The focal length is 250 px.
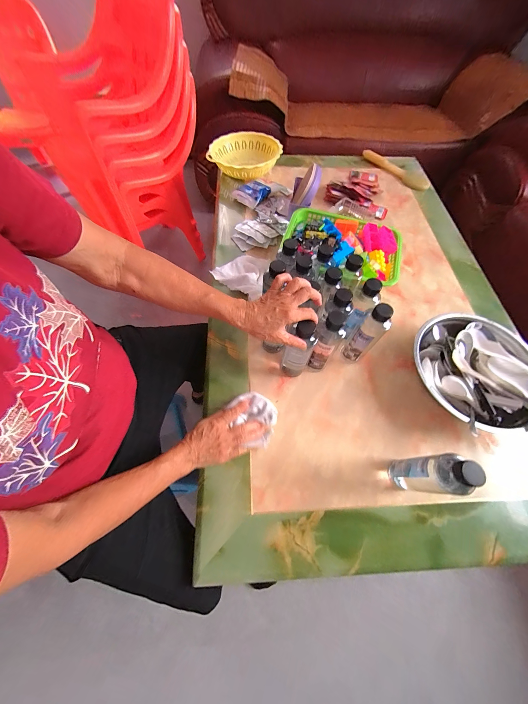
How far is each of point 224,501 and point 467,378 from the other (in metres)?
0.546

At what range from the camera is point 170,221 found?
44.69 inches

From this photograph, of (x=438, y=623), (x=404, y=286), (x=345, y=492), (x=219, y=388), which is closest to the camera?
(x=345, y=492)

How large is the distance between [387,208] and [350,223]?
11.24 inches

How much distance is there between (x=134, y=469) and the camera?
1.212 ft

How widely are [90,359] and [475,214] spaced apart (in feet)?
5.521

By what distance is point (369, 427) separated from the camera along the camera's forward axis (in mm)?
514

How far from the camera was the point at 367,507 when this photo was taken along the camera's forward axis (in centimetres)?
45.2

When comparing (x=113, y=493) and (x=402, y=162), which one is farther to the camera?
(x=402, y=162)

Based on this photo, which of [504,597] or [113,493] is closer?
[113,493]

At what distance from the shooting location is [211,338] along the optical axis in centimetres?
60.5

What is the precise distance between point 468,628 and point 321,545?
2.646 feet

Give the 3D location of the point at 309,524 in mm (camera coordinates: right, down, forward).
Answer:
(78, 301, 437)

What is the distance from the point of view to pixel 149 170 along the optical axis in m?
0.933

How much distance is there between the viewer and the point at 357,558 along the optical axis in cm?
41.8

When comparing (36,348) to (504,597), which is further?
(504,597)

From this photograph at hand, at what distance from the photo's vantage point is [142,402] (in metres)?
0.488

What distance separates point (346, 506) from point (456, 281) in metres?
0.678

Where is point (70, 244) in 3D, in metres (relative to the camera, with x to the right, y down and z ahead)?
(-0.206, -0.114, 0.268)

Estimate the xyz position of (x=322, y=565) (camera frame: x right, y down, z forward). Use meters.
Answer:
(0.097, 0.353, 0.414)

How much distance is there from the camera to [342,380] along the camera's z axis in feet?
1.845

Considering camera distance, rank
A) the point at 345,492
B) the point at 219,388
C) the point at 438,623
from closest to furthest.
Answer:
1. the point at 345,492
2. the point at 219,388
3. the point at 438,623

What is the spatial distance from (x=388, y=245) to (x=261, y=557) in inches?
28.67
